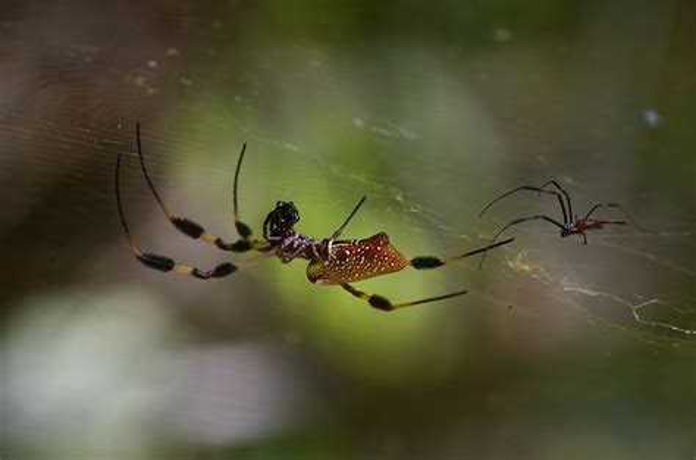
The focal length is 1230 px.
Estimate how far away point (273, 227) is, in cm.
32.7
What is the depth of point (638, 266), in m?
0.363
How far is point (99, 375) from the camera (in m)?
0.421
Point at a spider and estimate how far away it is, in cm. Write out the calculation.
Pixel: (292, 247)
Opposite edges: (119, 215), (466, 291)
Span in pixels = sqrt((466 - 119)^2 + (291 - 215)^2) = 355 px
Actual span ≈ 9.2 cm
Distance from the camera = focal length * actual span / span in pixels = 1230 * 9.2 / 355 = 31.9 cm
